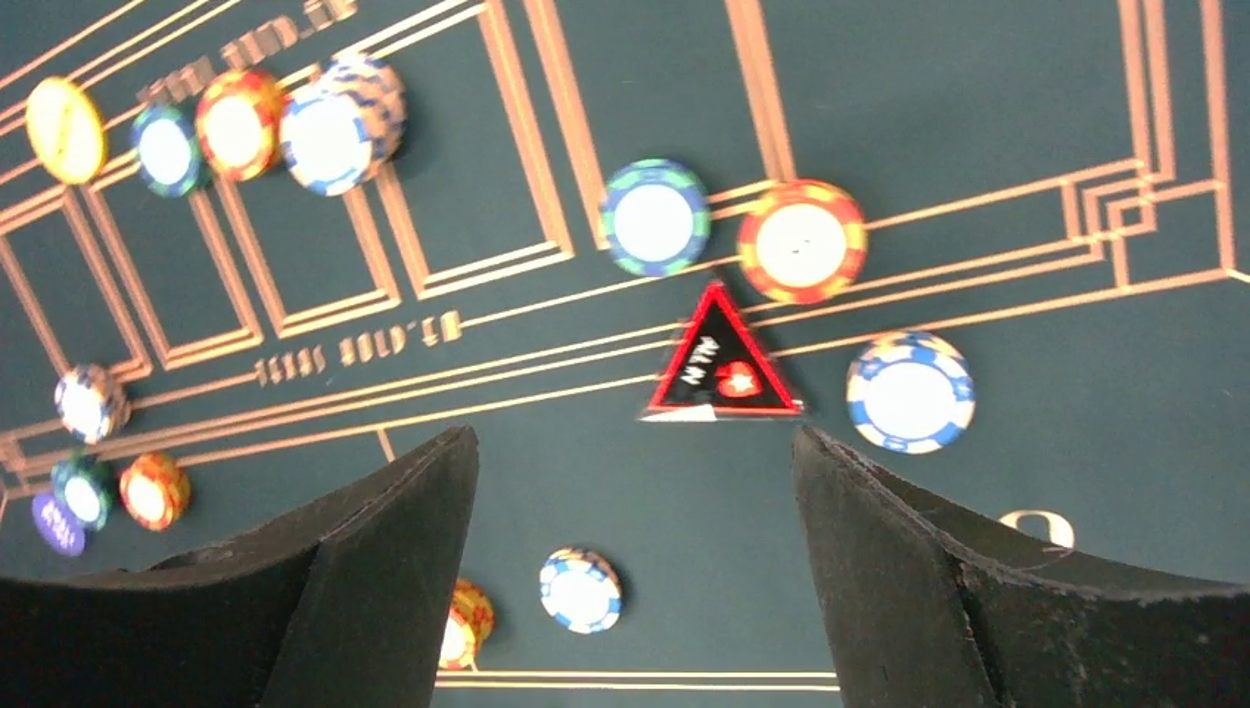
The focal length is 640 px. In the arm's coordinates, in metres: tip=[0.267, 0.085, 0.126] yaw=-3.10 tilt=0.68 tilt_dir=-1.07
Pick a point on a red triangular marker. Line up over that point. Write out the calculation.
Red triangular marker: at (723, 382)
Going straight down, the gripper lands at: (724, 372)
Gap right in the picture ≈ 0.000 m
Gap up in the picture ≈ -0.004 m
Picture right, in the arm's axes = (cos(yaw), sin(yaw)) = (cos(-3.10), sin(-3.10)) = (-0.999, -0.042)
Picture up, in the arm's axes = (-sin(yaw), cos(yaw)) = (0.042, -0.999)
Move = gap right × picture right + gap up × picture up = 0.000 × (-0.999, -0.042) + (-0.004) × (0.042, -0.999) = (0.000, 0.004) m
Goal = tip + move = (0.267, 0.085) + (0.000, 0.004) = (0.267, 0.089) m
Length of the move = √(0.000² + 0.004²) = 0.004 m
Lined up already (within 0.02 m)? 0.004 < 0.02, so yes
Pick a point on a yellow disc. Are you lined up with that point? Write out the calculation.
Yellow disc: at (62, 117)
Going straight down, the gripper lands at: (724, 372)
Gap right in the picture ≈ -0.338 m
Gap up in the picture ≈ 0.107 m
Picture right, in the arm's axes = (cos(yaw), sin(yaw)) = (cos(-3.10), sin(-3.10)) = (-0.999, -0.042)
Picture up, in the arm's axes = (-sin(yaw), cos(yaw)) = (0.042, -0.999)
Move = gap right × picture right + gap up × picture up = -0.338 × (-0.999, -0.042) + 0.107 × (0.042, -0.999) = (0.342, -0.093) m
Goal = tip + move = (0.267, 0.085) + (0.342, -0.093) = (0.609, -0.008) m
Length of the move = √(0.342² + (-0.093)²) = 0.354 m
Lined up (within 0.02 m)? 0.354 ≥ 0.02, so no
